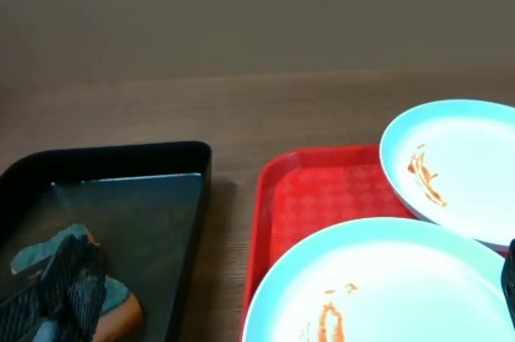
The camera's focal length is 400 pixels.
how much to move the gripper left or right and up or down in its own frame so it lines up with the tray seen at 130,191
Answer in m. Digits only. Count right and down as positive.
[-0.163, 0.155]
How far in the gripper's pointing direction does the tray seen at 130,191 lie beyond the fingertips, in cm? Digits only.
24.0
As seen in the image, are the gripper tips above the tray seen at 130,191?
no
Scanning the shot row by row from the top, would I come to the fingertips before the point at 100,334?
yes
